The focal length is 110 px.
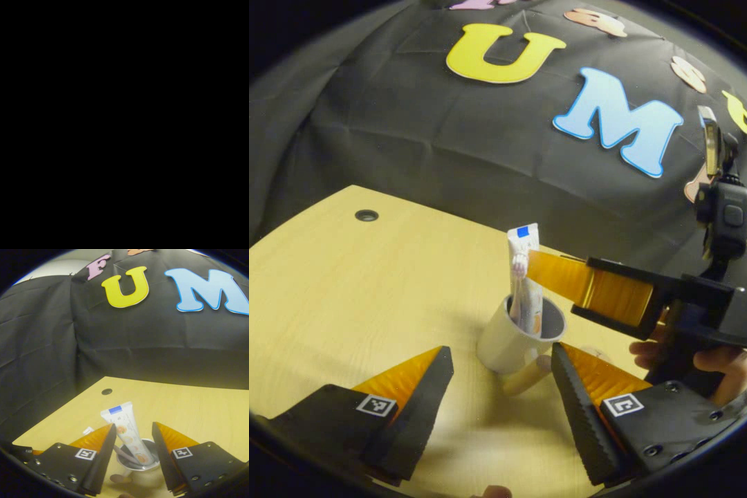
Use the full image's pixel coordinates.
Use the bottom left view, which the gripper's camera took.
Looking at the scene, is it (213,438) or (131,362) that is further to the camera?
(131,362)

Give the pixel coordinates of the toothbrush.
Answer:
(125, 456)

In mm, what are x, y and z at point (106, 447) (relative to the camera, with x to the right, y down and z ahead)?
(-20, 84, 86)

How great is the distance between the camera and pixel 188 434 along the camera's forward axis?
8.38 inches

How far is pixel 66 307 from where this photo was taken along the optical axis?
682mm

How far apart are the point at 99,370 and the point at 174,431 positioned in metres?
0.78

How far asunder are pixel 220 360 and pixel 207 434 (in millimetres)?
321

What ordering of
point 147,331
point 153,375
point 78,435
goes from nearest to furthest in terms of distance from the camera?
point 78,435, point 147,331, point 153,375

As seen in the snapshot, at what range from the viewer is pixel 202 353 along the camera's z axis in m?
0.36

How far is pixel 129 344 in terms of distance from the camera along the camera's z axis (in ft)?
1.91

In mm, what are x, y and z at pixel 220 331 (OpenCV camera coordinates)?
(353, -188, 268)

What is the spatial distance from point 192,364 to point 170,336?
0.555ft

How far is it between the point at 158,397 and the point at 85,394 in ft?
1.22

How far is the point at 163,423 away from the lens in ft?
0.92

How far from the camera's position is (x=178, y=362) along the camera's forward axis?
45.3cm

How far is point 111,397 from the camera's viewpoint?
0.49 m

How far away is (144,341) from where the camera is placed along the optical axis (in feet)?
1.71

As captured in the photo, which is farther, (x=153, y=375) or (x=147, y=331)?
(x=153, y=375)
